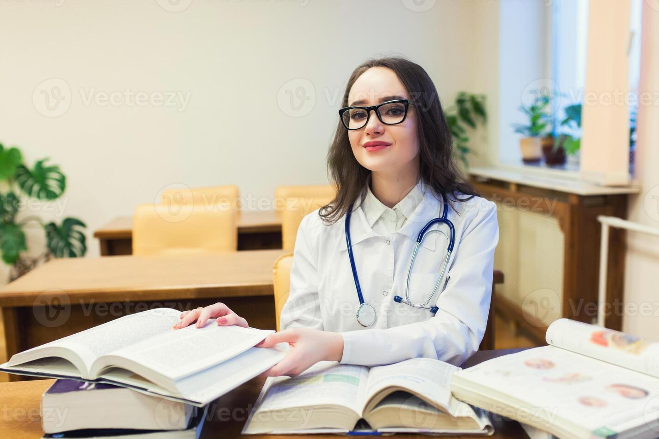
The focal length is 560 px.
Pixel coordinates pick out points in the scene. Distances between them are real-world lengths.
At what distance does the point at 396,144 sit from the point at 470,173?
3.13 meters

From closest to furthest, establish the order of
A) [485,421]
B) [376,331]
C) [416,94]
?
[485,421], [376,331], [416,94]

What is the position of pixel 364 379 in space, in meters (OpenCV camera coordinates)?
(0.06, 0.26, 0.92)

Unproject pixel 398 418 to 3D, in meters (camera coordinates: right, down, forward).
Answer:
(0.10, 0.28, 0.80)

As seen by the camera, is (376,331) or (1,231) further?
(1,231)

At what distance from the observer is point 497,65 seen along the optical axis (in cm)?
395

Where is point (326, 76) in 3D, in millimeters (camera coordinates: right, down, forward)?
(-23, -1115, 4394)

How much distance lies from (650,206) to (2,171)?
4109mm

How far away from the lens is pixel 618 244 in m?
2.51

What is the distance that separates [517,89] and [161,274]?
294cm

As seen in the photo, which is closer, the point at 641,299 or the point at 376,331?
the point at 376,331

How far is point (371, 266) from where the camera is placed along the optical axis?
1298mm

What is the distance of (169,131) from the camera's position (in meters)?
4.35

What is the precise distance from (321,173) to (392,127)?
3270 millimetres

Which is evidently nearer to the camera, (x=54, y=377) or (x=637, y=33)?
(x=54, y=377)

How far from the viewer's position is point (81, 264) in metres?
2.24

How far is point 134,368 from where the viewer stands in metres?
0.76

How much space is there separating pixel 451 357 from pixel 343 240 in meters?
0.39

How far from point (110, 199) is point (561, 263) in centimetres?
327

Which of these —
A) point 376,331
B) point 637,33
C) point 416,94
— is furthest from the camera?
point 637,33

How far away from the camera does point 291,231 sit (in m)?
2.26

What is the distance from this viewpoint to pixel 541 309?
122 inches

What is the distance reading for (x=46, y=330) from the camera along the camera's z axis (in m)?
1.92
